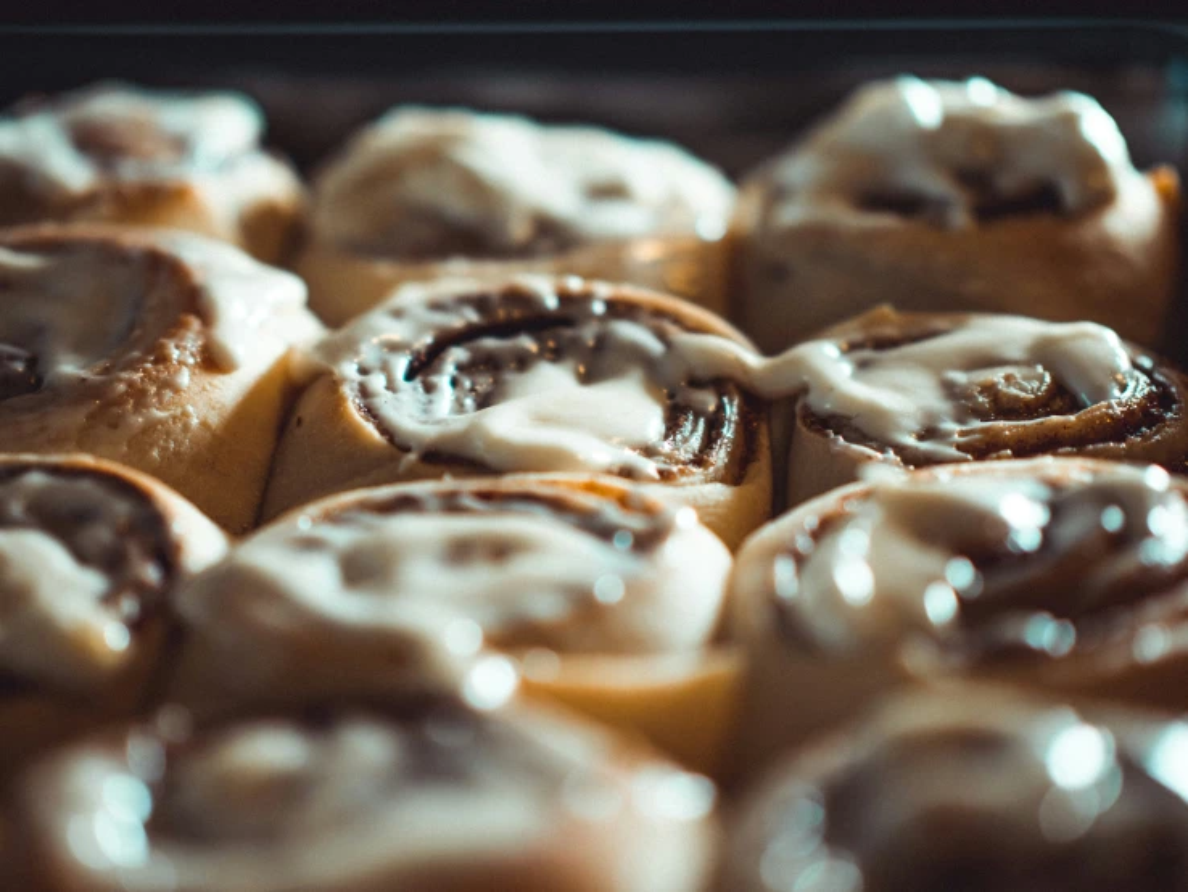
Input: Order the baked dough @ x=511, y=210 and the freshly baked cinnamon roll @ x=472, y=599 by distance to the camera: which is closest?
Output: freshly baked cinnamon roll
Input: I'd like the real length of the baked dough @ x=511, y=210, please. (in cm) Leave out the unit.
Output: 7.8
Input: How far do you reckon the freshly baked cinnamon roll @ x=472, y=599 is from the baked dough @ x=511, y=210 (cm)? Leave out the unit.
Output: 12.7
